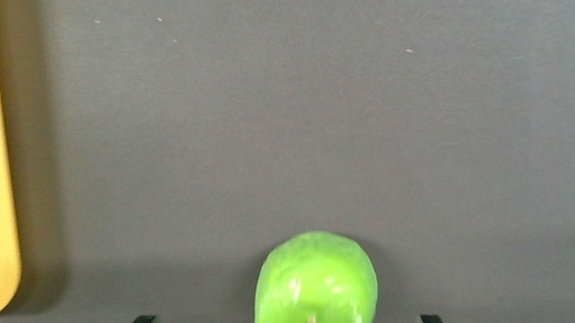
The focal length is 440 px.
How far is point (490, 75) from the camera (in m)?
0.28
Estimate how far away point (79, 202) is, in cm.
30.2
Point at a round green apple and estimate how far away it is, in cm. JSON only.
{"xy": [317, 288], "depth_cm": 22.9}
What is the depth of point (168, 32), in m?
0.29
